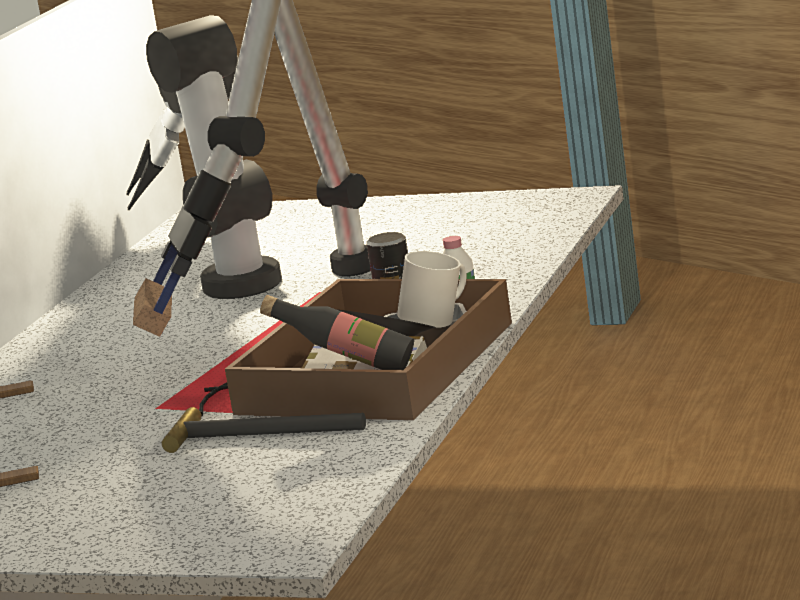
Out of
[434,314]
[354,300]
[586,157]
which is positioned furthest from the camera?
[586,157]

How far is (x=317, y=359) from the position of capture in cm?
346.8

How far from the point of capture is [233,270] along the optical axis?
3.990m

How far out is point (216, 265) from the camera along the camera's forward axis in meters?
4.010

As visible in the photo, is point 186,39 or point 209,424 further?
point 186,39

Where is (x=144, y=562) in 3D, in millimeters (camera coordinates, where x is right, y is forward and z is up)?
(-333, 2970, -342)

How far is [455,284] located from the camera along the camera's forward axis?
350.3 cm

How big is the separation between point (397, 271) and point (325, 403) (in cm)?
45.9

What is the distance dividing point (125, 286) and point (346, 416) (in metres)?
0.964

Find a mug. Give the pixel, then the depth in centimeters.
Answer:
(430, 288), 348.1 centimeters

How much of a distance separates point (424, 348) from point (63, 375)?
651 mm

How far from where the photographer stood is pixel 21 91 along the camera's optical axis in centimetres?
399.7

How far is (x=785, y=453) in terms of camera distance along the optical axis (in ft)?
16.440

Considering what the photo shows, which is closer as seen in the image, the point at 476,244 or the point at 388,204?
the point at 476,244

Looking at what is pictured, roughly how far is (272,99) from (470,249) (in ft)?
11.572

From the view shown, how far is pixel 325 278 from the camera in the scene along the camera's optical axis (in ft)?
13.174

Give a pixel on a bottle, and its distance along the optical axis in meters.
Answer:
[344,333], 3.353 meters

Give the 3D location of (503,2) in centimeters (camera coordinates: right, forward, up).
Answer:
(29.7, 654.1, 85.4)

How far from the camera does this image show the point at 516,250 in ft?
13.157
